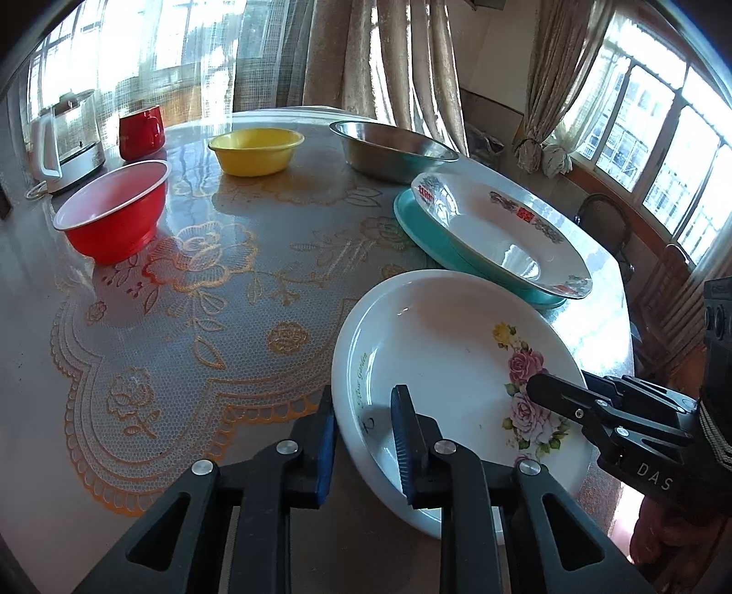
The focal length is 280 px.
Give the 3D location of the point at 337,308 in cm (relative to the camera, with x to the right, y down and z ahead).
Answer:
(-1.6, -0.6, 17.2)

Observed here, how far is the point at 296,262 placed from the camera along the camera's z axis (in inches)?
7.59

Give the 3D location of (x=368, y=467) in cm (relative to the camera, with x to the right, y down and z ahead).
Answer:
(0.2, 5.2, 8.8)

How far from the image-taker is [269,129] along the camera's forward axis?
30.3 cm

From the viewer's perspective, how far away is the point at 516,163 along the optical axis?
1711 millimetres

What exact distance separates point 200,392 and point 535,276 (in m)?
0.283

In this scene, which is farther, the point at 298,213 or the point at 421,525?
the point at 298,213

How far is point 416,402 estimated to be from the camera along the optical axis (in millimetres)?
132

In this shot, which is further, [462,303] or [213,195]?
[213,195]

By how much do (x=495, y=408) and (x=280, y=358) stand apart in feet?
0.399

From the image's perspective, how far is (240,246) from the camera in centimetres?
19.4

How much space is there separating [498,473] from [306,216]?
23.5 cm

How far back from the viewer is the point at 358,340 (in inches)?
4.94

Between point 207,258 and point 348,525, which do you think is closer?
point 348,525

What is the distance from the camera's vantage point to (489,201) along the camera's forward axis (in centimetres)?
28.6

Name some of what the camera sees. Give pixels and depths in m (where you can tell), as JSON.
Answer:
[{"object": "red mug", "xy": [140, 131]}, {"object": "yellow bowl", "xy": [254, 151], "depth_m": 0.238}, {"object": "red bowl", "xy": [115, 210]}, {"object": "glass kettle", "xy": [64, 137]}, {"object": "round table", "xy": [206, 320], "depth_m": 0.146}, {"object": "teal plate", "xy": [421, 233], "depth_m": 0.221}]

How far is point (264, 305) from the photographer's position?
0.162m

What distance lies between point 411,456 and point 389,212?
0.242 m
